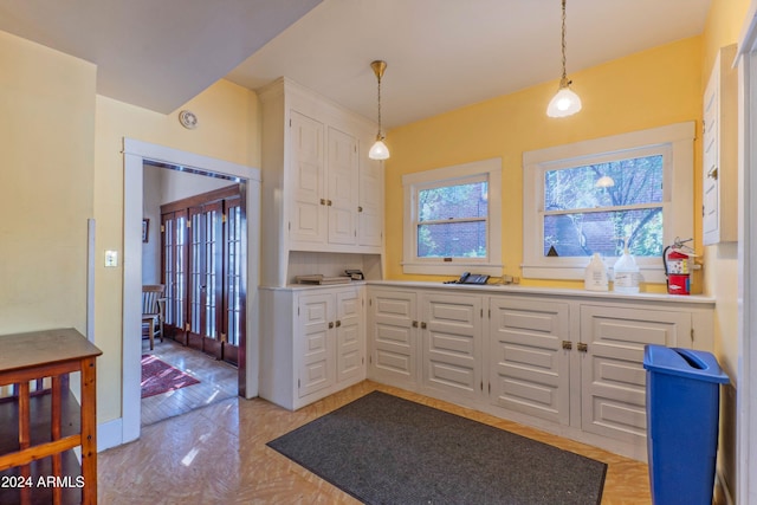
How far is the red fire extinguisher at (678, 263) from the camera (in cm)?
226.6
